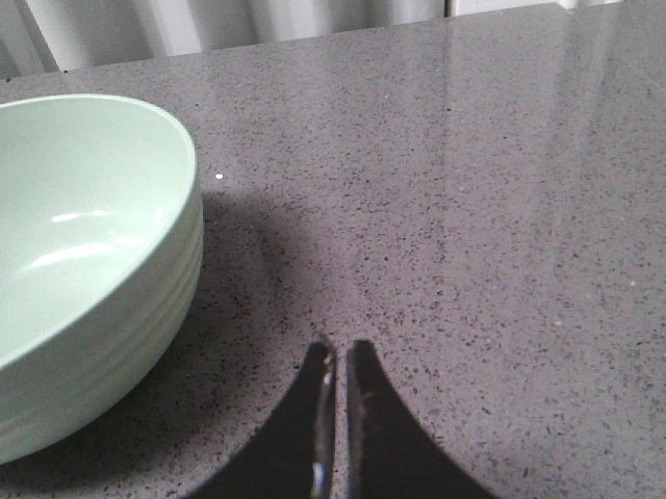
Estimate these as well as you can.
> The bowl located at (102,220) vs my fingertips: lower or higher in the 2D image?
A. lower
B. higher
B.
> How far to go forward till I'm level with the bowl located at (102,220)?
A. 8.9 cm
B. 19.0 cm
B.
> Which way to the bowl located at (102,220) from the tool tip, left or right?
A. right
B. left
B.
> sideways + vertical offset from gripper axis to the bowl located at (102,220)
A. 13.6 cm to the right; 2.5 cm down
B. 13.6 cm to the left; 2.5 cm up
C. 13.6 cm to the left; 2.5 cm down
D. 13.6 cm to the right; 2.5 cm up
C.
